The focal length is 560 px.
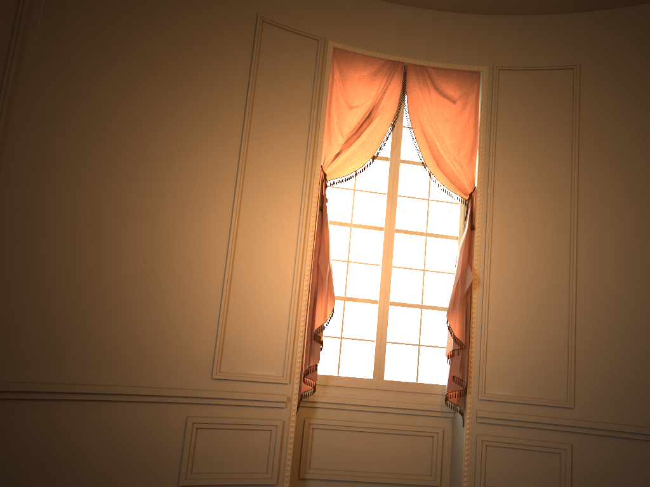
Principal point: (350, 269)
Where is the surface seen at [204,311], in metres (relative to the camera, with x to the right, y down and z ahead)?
(-1.03, 0.29, 3.95)

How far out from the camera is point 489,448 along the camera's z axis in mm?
4286

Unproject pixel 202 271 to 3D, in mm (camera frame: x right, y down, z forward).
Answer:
(-1045, 11, 3970)

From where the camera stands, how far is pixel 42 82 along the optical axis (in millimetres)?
3323

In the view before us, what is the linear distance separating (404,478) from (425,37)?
145 inches

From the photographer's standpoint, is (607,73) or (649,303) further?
(607,73)

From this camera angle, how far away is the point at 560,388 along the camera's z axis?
427cm

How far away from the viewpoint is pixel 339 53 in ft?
15.4

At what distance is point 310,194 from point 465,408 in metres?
2.07

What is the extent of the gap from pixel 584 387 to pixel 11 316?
386 cm

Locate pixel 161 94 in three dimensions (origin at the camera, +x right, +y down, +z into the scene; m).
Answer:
(-1.31, -1.21, 3.89)

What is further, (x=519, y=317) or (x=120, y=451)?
(x=519, y=317)

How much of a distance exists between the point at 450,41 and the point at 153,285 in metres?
3.22

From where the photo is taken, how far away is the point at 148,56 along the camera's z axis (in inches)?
152

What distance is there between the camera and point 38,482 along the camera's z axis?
10.5ft

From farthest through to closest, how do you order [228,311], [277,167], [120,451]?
[277,167], [228,311], [120,451]

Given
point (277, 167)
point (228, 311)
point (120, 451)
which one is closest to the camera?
point (120, 451)

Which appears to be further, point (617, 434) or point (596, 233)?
point (596, 233)

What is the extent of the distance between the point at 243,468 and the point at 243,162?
7.29ft

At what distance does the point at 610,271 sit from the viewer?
4.32 metres

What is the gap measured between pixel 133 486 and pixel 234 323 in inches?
48.2

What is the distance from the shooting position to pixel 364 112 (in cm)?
464

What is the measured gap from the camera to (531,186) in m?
4.60
